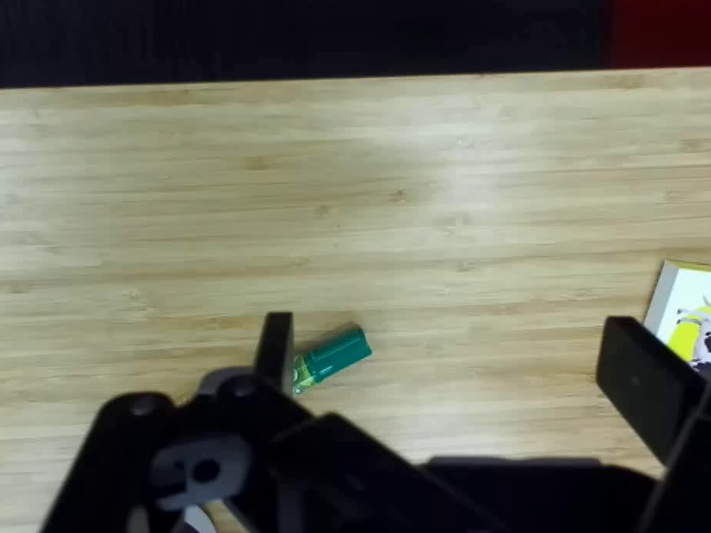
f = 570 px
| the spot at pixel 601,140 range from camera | 30.2 cm |
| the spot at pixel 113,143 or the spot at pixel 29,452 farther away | the spot at pixel 29,452 |
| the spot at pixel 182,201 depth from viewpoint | 29.3 cm |
